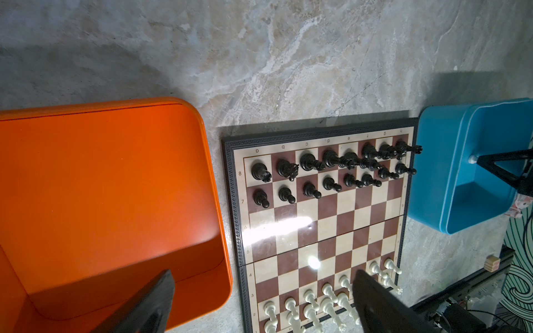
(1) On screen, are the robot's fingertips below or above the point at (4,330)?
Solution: Above.
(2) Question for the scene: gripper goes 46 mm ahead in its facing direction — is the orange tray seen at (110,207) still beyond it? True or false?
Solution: True.
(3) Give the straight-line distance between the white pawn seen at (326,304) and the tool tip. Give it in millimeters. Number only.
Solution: 257
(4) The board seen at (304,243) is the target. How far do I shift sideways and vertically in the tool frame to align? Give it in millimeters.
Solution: right 58; down 108
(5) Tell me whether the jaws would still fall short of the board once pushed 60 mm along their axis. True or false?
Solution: True.
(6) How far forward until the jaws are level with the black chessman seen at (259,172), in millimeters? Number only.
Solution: 111
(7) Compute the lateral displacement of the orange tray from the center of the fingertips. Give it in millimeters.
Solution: left 146
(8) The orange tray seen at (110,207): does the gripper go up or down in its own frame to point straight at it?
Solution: down
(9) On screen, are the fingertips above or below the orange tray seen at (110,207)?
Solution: Below.
